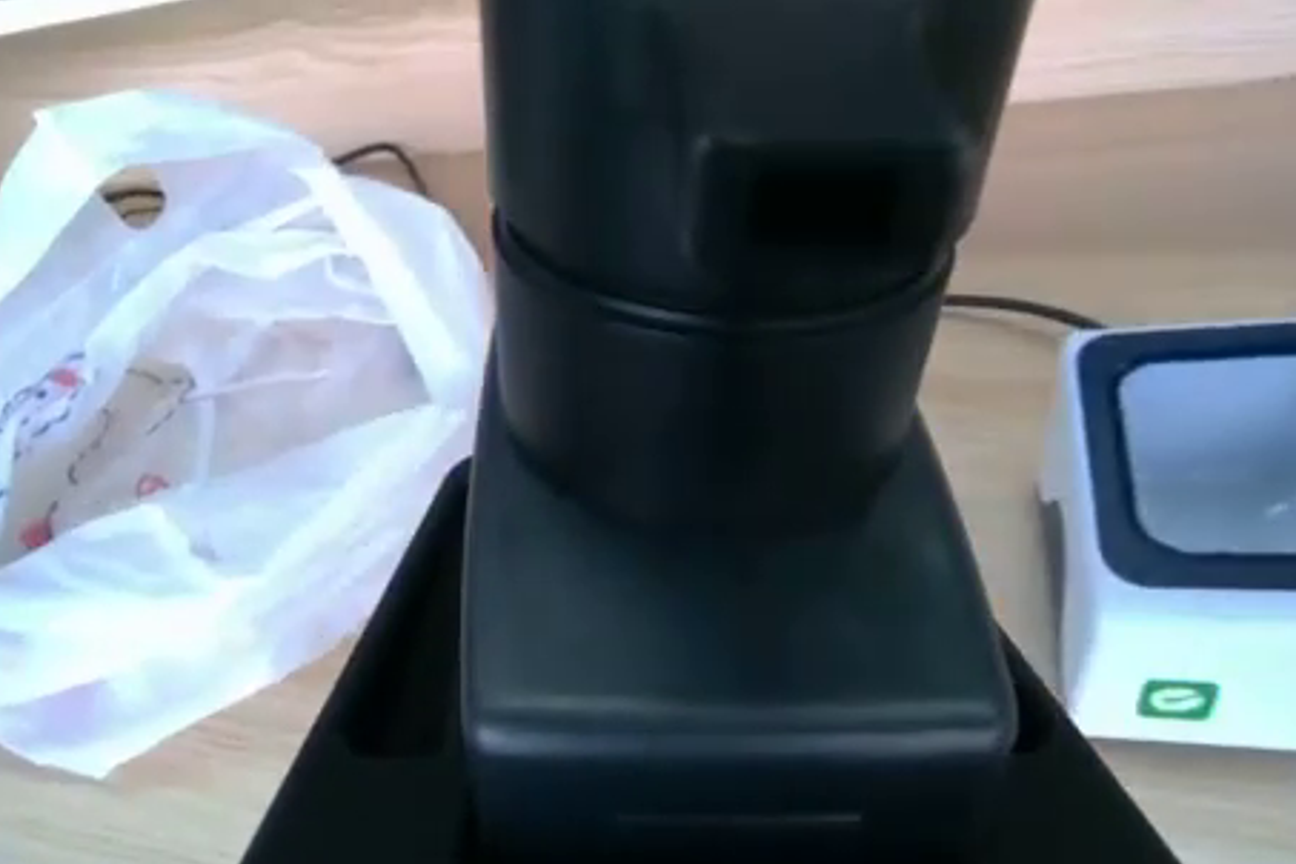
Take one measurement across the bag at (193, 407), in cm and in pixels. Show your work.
Real size ≈ 31.1 cm
Opposite edges: (33, 758), (313, 147)
Apparent size = √((313 - 33)² + (758 - 147)²) = 672 px
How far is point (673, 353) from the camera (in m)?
0.065
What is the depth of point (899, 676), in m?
0.068
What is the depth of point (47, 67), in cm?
70.2
